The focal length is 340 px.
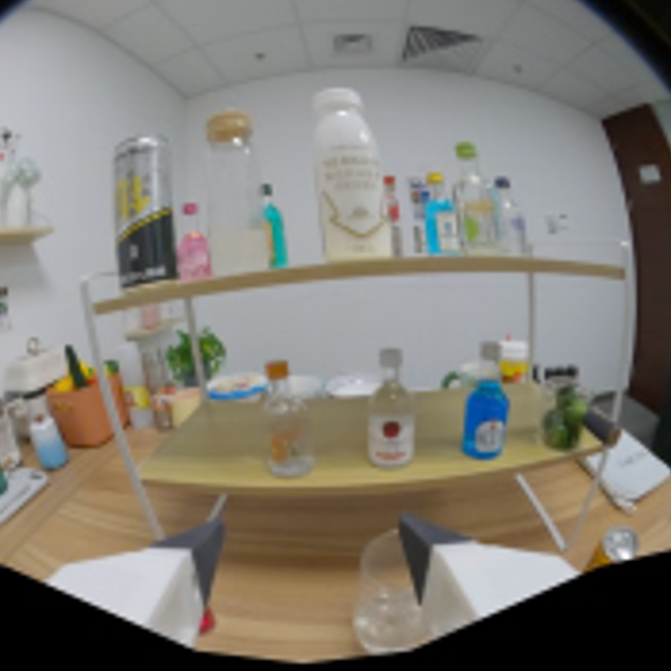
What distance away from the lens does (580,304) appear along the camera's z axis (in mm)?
2005

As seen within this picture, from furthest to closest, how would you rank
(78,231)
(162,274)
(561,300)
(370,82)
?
(561,300) > (370,82) > (78,231) > (162,274)

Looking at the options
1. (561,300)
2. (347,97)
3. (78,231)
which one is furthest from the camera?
(561,300)

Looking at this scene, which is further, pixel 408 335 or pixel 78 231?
pixel 408 335

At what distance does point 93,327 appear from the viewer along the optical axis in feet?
0.75

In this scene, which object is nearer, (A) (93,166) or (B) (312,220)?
(A) (93,166)

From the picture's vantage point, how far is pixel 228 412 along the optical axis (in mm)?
414

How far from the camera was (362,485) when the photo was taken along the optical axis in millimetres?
249

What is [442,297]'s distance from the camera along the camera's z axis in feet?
6.69

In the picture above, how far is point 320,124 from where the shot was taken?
22.3 cm

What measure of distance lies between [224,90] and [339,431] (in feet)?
8.22

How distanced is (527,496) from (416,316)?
172.2 centimetres

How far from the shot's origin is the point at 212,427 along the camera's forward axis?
368 millimetres

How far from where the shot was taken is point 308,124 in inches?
73.15

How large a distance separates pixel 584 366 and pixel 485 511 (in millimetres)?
2458

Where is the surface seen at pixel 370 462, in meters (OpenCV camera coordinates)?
(0.032, 0.111, 0.280)

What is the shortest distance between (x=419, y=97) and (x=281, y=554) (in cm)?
248.3

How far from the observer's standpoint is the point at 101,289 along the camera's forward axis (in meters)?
1.13

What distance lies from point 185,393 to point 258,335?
141.7 centimetres

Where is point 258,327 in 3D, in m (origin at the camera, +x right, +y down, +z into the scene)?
(-0.490, -0.053, 2.114)

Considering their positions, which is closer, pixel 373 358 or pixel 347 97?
pixel 347 97

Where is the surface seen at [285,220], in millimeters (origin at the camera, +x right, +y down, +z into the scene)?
(-296, -719, 1981)

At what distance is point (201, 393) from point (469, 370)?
55.0cm
